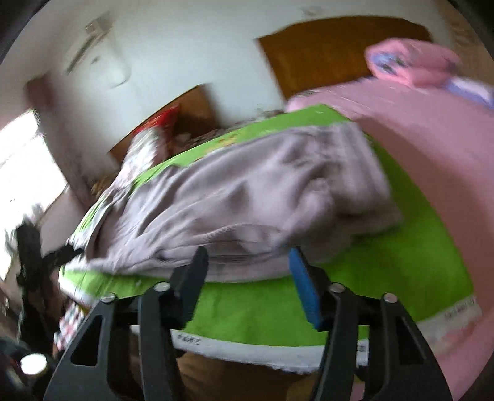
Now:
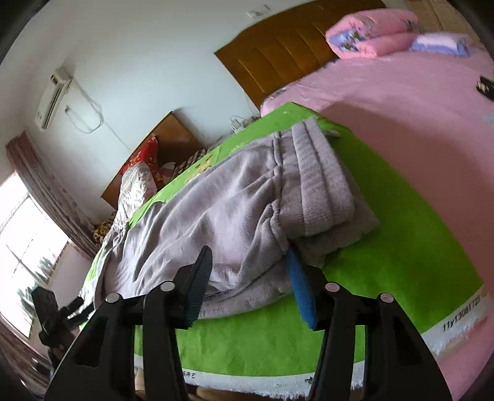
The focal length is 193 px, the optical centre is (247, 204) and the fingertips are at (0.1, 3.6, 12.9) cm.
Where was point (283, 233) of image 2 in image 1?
[332, 207]
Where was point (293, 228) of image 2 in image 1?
[341, 203]
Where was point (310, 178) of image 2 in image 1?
[355, 168]
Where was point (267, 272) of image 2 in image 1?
[310, 237]
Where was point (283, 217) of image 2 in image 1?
[332, 193]
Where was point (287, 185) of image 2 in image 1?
[336, 169]
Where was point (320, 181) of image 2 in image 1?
[364, 172]
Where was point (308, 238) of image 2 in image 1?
[346, 217]
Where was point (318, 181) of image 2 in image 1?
[362, 172]
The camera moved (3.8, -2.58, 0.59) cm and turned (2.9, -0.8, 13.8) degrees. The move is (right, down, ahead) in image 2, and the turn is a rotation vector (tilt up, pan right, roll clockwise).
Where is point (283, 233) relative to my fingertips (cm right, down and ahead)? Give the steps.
Same point in image 1: (332, 207)
Lens distortion: too large to triangulate
Estimated depth ≈ 11.4 cm
Right of the camera = (x - centre x) * depth / focal length = (283 - 247) * 11.4 / 193 = 2.1 cm
Down from the camera = (y - centre y) * depth / focal length = (233 - 204) * 11.4 / 193 = 1.7 cm
Offset = (right, down, depth) - fingertips = (2.1, 1.7, 11.4) - (0.1, 3.6, 12.9) = (2.0, -1.9, -1.5) cm
Would closing now pinch that exact spot? no
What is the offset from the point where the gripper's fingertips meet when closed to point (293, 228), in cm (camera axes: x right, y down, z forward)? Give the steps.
Same point in image 1: (341, 203)
Lens distortion: too large to triangulate
Estimated depth ≈ 11.7 cm
Right of the camera = (x - centre x) * depth / focal length = (293 - 247) * 11.7 / 193 = 2.8 cm
Down from the camera = (y - centre y) * depth / focal length = (228 - 204) * 11.7 / 193 = 1.5 cm
Offset = (right, down, depth) - fingertips = (2.8, 1.5, 11.7) - (0.1, 3.6, 12.9) = (2.7, -2.1, -1.2) cm
Would closing now pinch that exact spot? no
